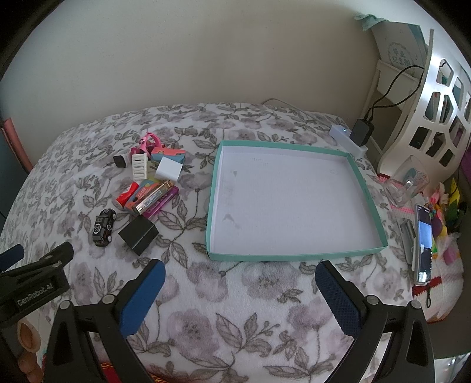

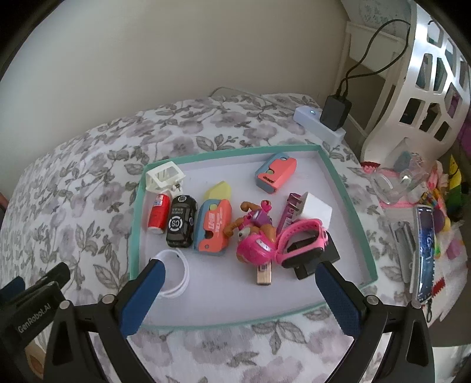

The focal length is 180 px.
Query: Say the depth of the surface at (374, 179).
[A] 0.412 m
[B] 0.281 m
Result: B
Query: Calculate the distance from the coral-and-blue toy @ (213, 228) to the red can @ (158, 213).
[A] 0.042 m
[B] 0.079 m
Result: B
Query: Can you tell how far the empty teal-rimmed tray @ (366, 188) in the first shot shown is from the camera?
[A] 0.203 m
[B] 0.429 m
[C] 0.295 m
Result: C
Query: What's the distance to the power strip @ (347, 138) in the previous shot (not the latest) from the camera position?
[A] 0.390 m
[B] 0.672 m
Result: A
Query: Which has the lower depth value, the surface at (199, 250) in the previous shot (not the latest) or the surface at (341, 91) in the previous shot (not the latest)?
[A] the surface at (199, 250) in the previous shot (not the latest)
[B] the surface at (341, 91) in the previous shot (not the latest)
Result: A
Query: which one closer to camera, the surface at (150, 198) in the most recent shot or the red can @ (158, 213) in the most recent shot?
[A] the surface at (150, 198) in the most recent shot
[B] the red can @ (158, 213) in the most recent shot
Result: B
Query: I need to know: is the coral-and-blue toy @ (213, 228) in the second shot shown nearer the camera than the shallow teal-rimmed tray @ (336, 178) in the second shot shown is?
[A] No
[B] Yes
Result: B
